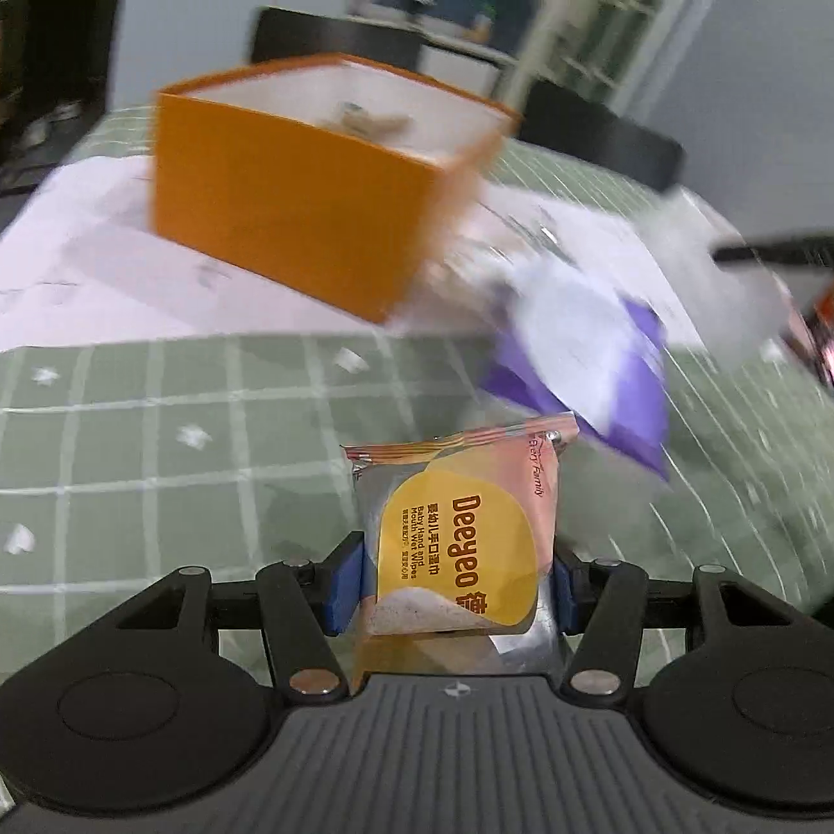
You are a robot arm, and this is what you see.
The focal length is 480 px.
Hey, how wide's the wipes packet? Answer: 5.5 centimeters
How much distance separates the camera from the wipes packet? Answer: 13.7 centimeters
